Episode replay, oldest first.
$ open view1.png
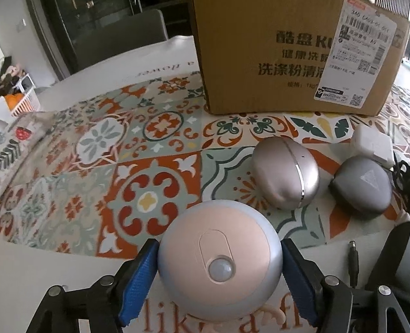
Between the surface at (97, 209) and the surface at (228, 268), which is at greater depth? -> surface at (97, 209)
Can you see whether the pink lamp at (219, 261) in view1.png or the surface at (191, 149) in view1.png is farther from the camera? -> surface at (191, 149) in view1.png
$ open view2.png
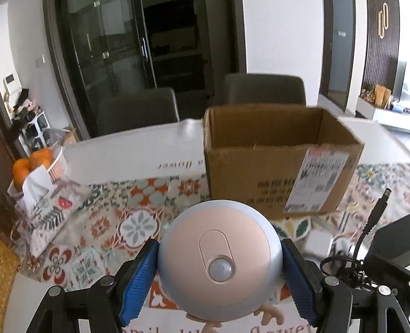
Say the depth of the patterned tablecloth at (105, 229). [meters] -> 0.363
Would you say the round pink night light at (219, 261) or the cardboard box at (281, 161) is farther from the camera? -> cardboard box
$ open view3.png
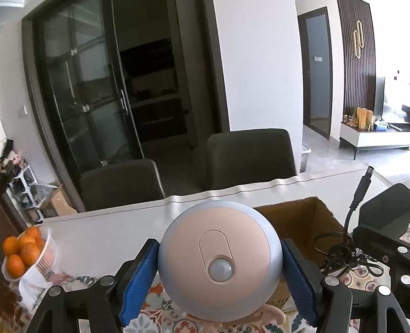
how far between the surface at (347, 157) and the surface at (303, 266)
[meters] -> 2.807
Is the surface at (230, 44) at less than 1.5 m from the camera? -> yes
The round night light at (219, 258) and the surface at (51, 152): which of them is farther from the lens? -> surface at (51, 152)
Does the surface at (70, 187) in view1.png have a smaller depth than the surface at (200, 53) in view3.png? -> yes
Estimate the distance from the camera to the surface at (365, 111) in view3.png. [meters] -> 1.850
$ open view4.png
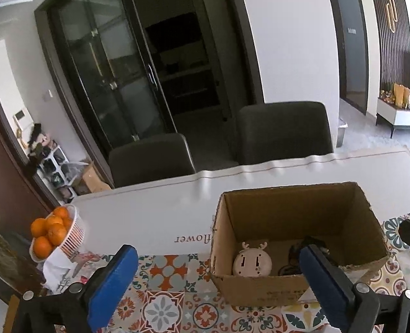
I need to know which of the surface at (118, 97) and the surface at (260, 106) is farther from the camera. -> surface at (118, 97)
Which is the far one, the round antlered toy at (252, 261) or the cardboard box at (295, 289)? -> round antlered toy
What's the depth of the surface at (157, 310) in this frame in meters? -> 0.320
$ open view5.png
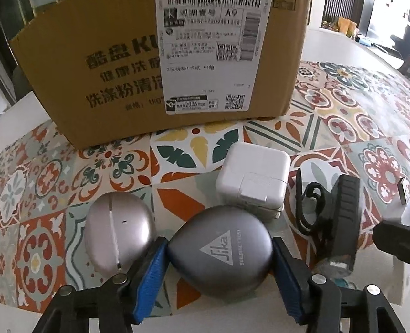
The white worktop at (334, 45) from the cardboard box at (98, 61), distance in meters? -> 0.545
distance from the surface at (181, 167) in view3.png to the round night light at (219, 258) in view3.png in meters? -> 2.441
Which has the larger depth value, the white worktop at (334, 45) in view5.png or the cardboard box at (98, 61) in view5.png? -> white worktop
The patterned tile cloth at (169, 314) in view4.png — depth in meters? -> 0.310
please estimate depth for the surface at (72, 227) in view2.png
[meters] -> 0.374
